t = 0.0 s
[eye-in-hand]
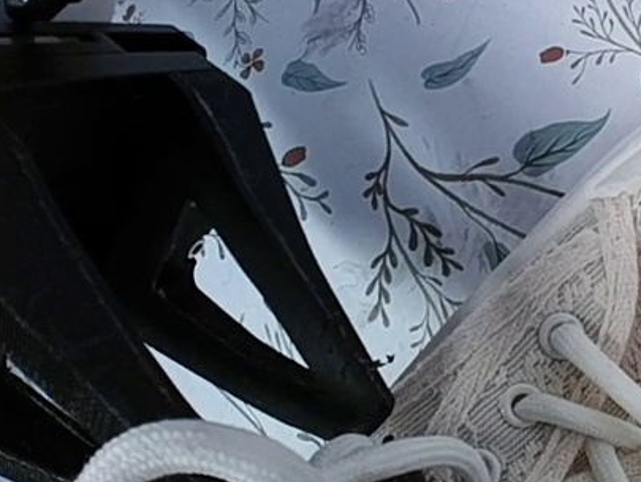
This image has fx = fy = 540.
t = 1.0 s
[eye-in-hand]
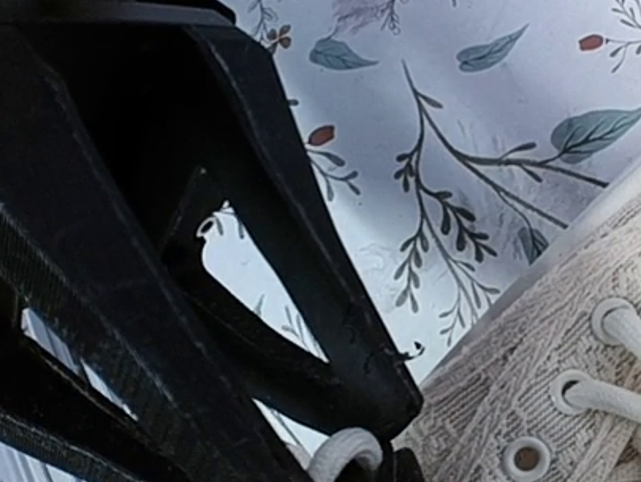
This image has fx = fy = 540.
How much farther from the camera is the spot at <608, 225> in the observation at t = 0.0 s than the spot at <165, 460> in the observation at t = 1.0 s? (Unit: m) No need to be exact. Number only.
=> 0.02
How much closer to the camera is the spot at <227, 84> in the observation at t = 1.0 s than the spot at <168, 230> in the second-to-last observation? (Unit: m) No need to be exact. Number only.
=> 0.02
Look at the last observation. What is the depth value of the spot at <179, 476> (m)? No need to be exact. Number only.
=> 0.07
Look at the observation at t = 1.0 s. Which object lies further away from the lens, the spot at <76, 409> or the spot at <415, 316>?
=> spot at <415, 316>
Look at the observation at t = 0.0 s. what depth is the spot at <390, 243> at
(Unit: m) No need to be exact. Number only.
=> 0.17
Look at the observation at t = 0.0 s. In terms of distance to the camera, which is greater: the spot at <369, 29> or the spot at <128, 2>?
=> spot at <128, 2>
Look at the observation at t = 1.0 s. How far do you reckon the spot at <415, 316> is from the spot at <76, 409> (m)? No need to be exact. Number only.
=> 0.11
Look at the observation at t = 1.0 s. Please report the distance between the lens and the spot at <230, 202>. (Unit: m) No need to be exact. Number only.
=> 0.10
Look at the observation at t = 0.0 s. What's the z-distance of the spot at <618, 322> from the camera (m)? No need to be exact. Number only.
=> 0.09
